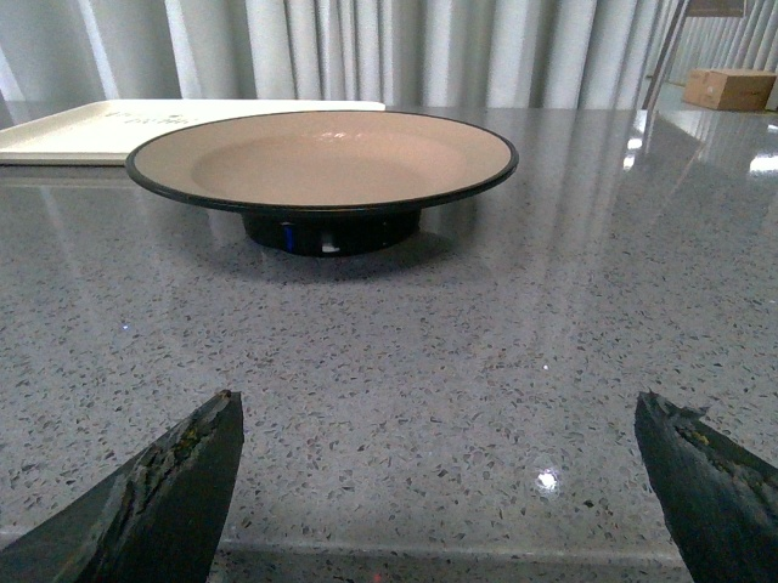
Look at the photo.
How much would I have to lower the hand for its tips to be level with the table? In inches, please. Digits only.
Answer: 2.0
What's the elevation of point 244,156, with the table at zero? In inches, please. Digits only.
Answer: 1.4
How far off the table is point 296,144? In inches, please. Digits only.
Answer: 1.3
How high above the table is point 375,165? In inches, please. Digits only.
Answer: 0.9
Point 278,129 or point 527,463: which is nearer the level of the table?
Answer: point 527,463
